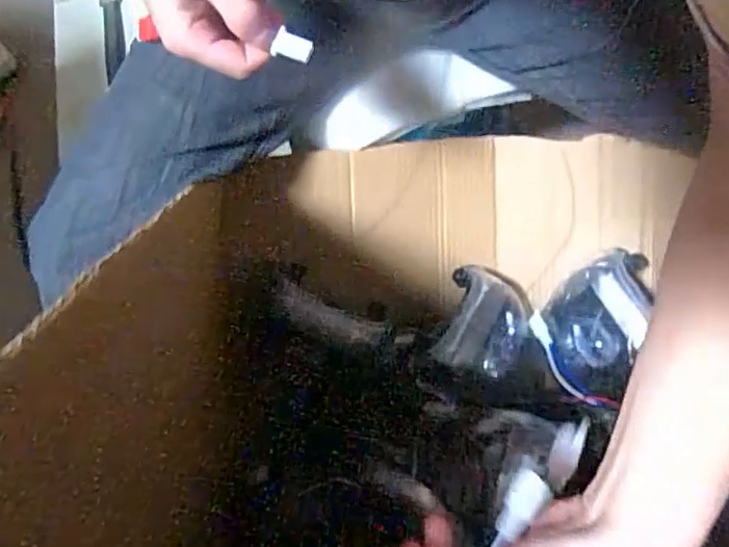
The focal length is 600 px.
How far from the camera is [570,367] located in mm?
576

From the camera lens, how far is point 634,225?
0.570 meters

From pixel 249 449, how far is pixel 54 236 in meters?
0.232

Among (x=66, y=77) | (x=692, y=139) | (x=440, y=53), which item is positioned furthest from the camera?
(x=66, y=77)

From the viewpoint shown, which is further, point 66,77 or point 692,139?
point 66,77

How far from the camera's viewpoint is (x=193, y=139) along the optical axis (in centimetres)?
43.5

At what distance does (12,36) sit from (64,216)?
2.129ft

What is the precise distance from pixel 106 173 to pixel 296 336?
215 mm

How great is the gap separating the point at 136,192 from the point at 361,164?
218mm

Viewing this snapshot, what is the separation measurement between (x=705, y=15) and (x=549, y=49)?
0.765ft

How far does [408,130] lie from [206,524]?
0.368m

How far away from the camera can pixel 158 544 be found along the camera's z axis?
478 millimetres

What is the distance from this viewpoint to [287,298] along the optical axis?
1.769 ft

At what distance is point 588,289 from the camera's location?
0.557 meters

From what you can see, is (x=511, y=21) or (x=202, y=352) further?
(x=202, y=352)

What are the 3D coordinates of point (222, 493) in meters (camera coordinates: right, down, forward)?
(-0.113, 0.168, 0.503)

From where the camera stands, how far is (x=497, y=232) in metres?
0.614

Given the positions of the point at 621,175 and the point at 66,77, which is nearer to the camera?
the point at 621,175

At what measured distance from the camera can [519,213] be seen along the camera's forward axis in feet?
1.980

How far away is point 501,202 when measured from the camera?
1.974 ft

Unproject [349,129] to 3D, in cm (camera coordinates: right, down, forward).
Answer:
(-1.3, -13.5, 53.2)

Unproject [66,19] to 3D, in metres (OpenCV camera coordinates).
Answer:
(-0.378, -0.324, 0.706)

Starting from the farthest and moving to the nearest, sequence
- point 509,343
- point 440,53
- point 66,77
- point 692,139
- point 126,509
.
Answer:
point 66,77 > point 509,343 > point 440,53 > point 126,509 > point 692,139
